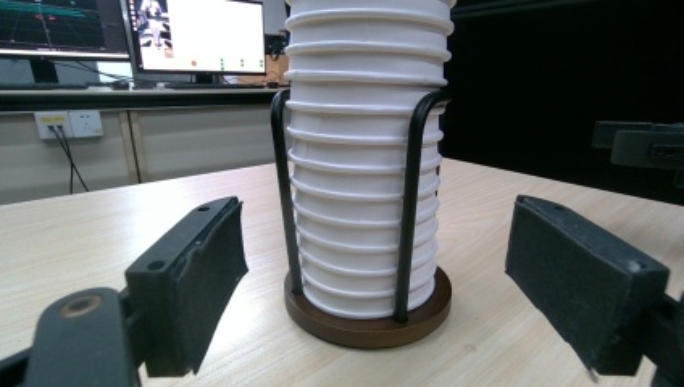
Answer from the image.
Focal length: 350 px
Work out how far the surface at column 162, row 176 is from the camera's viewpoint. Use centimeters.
Around 135.9 centimeters.

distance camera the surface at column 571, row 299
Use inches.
Around 3.1 inches.

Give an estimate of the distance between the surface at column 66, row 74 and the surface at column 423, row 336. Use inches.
Around 70.2 inches.

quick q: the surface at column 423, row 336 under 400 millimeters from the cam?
Yes.

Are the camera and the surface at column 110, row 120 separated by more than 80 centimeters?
Yes.

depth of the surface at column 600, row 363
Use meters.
Around 0.071 meters.

